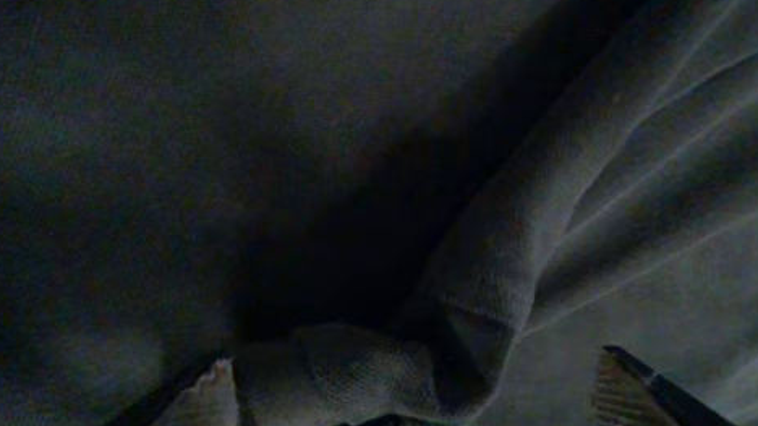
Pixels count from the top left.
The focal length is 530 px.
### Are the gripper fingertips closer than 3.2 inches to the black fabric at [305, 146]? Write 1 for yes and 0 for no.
1

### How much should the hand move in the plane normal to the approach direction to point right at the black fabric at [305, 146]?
left 1.0 inches, up 1.1 inches

